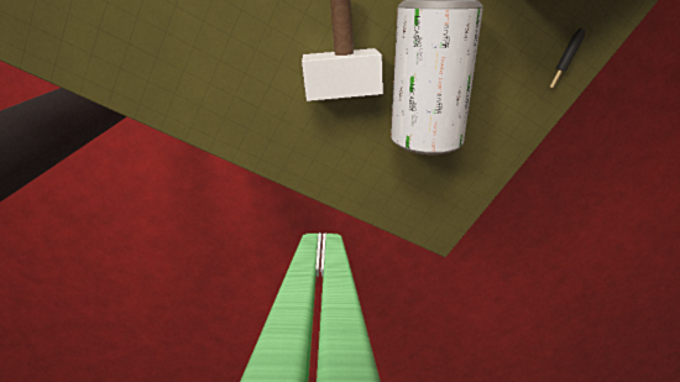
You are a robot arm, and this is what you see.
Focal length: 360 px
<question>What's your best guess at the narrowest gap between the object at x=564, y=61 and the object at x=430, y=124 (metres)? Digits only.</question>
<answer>0.098</answer>
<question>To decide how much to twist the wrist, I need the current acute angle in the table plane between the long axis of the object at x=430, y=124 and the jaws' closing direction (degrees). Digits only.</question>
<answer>88</answer>
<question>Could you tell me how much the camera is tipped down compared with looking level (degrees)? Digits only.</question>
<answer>60</answer>
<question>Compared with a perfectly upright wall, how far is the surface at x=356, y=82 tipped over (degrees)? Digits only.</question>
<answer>90</answer>
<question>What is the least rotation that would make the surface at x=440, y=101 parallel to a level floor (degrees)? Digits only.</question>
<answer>4</answer>
